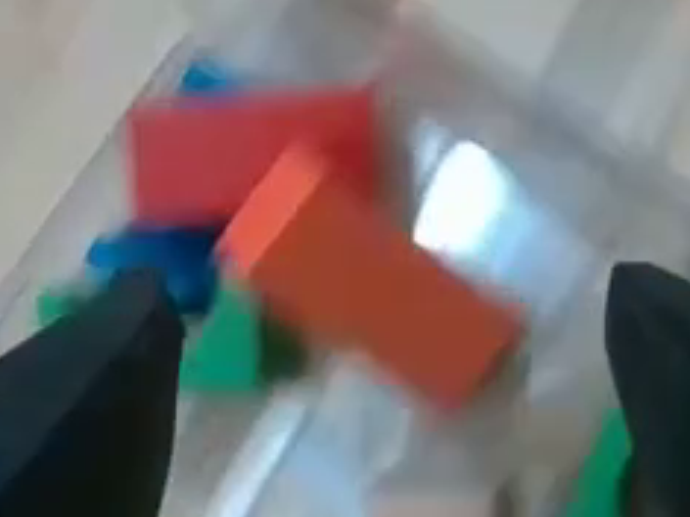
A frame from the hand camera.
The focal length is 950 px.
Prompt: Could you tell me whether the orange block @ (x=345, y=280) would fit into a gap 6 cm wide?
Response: Yes.

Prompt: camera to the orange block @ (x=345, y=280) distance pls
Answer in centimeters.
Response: Roughly 21.8 cm.

